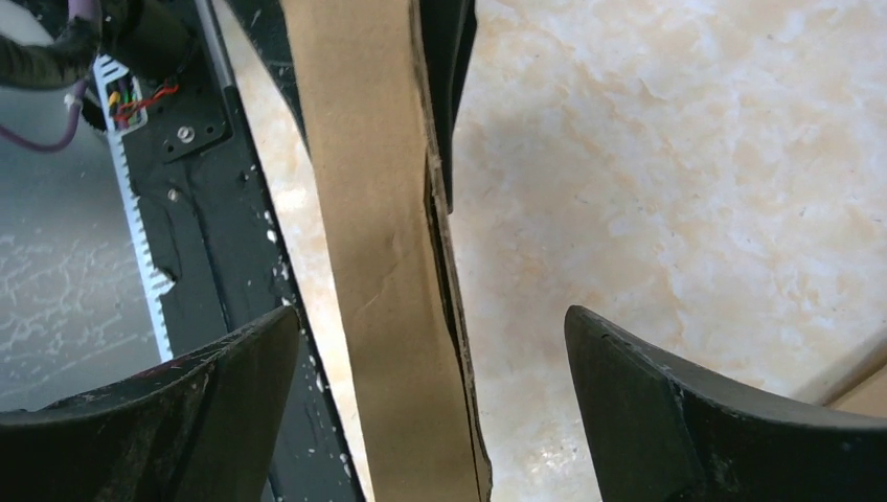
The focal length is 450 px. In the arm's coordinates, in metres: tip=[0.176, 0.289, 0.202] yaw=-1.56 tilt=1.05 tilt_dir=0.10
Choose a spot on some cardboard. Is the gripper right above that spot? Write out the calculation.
Cardboard: pixel (356, 39)
Spot straight below the gripper: (431, 316)
Error right in the picture ≈ -0.006 m
Error up in the picture ≈ 0.060 m
Picture right, in the arm's axes = (cos(yaw), sin(yaw)) = (cos(-1.56), sin(-1.56)) = (0.011, -1.000)
Picture up, in the arm's axes = (-sin(yaw), cos(yaw)) = (1.000, 0.011)
Move = error right * picture right + error up * picture up = -0.006 * (0.011, -1.000) + 0.060 * (1.000, 0.011) = (0.060, 0.007) m
Target = tip + move = (0.176, 0.289) + (0.060, 0.007) = (0.236, 0.296) m
Distance to move = sqrt(0.060^2 + 0.007^2) = 0.060 m
Lined up (within 0.02 m)? 0.060 >= 0.02, so no
